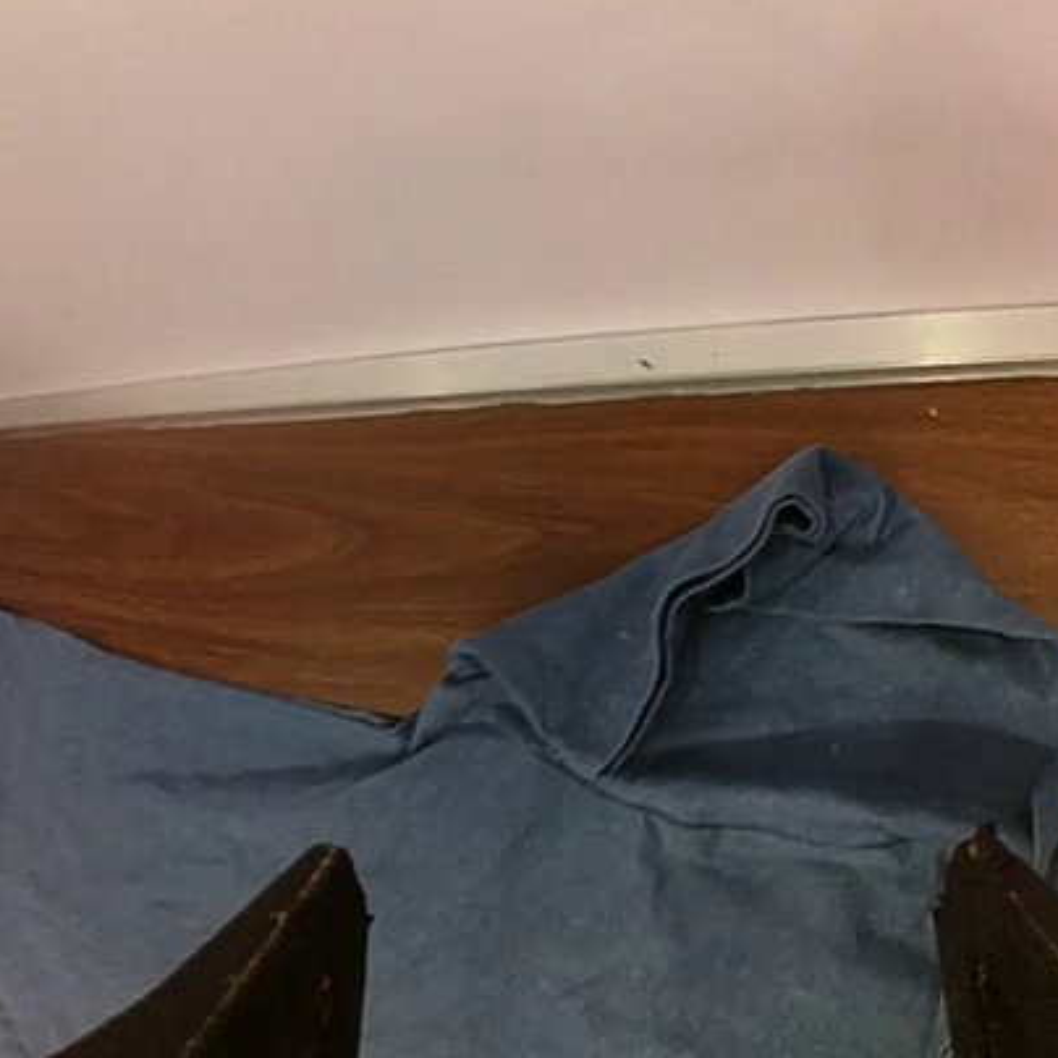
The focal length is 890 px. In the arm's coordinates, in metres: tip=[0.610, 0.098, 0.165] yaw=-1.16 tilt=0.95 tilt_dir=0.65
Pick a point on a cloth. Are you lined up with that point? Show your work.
Cloth: pixel (663, 823)
Where the gripper would land if lowered vertically: (836, 874)
Gap right in the image ≈ -0.049 m
Gap up in the image ≈ 0.017 m
Image right, in the arm's axes = (cos(yaw), sin(yaw)) = (cos(-1.16), sin(-1.16)) = (0.399, -0.917)
Image up, in the arm's axes = (-sin(yaw), cos(yaw)) = (0.917, 0.399)
Move = gap right × image right + gap up × image up = -0.049 × (0.399, -0.917) + 0.017 × (0.917, 0.399) = (-0.004, 0.052) m
New position = tip + move = (0.610, 0.098) + (-0.004, 0.052) = (0.606, 0.150) m
Length of the move = √((-0.004)² + 0.052²) = 0.052 m
Lined up (within 0.02 m)? 0.052 ≥ 0.02, so no
